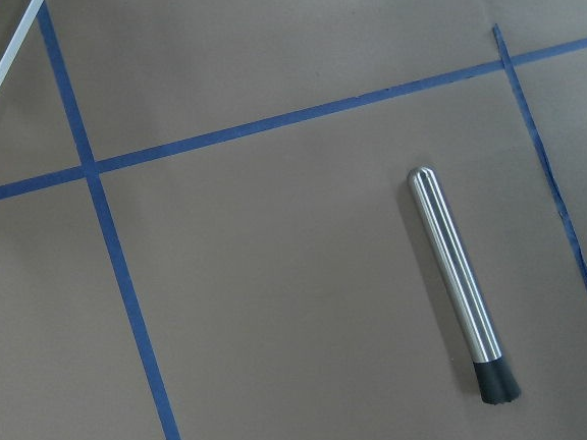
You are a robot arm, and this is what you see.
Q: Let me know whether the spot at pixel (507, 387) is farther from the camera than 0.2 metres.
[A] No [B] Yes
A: [B]
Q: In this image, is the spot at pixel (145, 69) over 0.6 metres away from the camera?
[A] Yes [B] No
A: [B]
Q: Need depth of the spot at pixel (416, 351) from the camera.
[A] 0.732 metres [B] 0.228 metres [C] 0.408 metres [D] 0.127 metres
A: [C]
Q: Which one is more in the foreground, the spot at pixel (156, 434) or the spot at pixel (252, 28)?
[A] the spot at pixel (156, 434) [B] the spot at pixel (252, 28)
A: [A]
